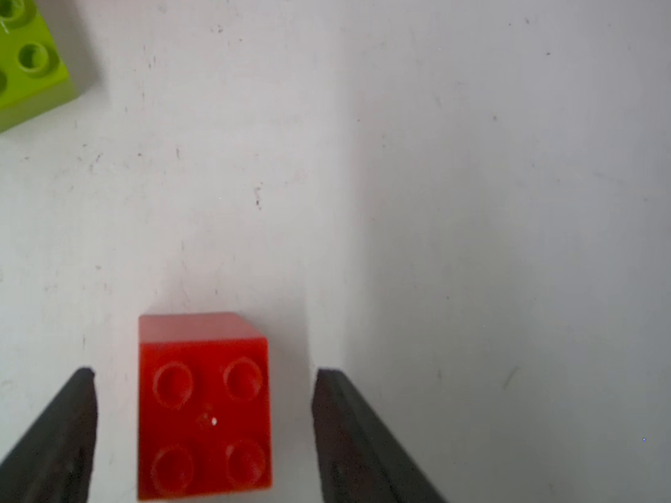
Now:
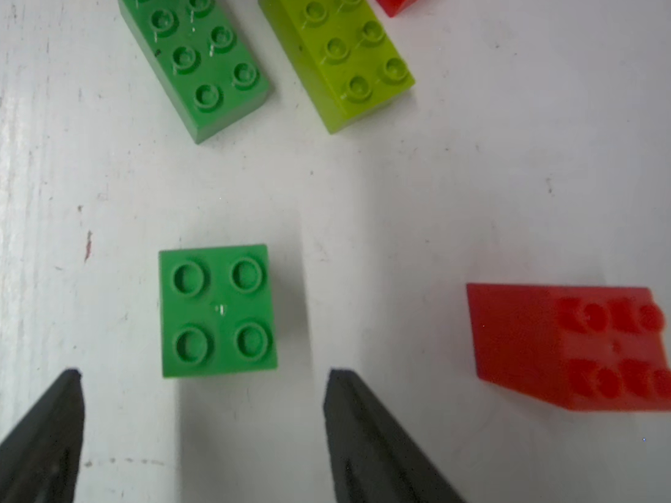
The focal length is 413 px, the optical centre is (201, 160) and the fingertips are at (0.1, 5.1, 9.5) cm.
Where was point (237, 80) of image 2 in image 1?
out of view
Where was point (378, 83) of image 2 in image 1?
[13, 76]
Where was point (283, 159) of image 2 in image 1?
out of view
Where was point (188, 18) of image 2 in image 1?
out of view
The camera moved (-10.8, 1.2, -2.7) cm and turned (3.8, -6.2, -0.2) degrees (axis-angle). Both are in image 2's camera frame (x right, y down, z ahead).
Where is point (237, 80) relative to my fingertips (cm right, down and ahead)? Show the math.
Same point in image 1: out of view, so can't triangulate
Estimated depth ≈ 14.9 cm
Right of the camera ≈ 1.3 cm
Down from the camera ≈ -2.7 cm
Offset = (right, down, depth) − fingertips = (1.3, -2.7, 14.9) − (0.1, 5.1, 9.5) = (1.2, -7.8, 5.4) cm
If I closed now, would that point be between the fingertips? no
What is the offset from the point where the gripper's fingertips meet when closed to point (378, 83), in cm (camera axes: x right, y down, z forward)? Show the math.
Same point in image 1: (13, 76)
Lens distortion: small
With the camera's turn undone = (13, 76) rotated by (-3.8, 6.2, 0.2) degrees = (67, 107)
Parallax in x = 67 − 378 = -311 px
Pixels from centre = 67 − 201 = -134 px
Depth = (focal length × move right − pixels from centre × move ahead) ÷ parallax = (413 × (-10.8) − (-134) × (-2.7)) ÷ (-311) = (-4460.4 − 361.8) ÷ (-311) = -4822.2 ÷ (-311) = 15.5 cm
Right of the camera ≈ 6.7 cm
Down from the camera ≈ -2.7 cm
Offset = (right, down, depth) − fingertips = (6.7, -2.7, 15.5) − (0.1, 5.1, 9.5) = (6.6, -7.8, 6.0) cm
If I closed now, would that point be between the fingertips? no
